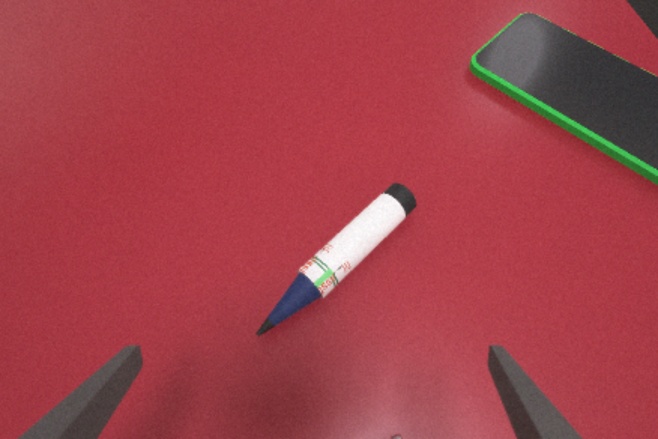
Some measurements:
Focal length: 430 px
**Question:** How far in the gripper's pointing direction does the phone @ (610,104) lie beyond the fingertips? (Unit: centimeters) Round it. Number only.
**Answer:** 16

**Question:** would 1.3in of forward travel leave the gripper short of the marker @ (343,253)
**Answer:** yes

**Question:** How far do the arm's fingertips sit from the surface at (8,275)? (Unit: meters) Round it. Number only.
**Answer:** 0.17

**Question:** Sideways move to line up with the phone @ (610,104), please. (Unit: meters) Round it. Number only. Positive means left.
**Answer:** -0.16

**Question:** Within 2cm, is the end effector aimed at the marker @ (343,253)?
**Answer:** yes

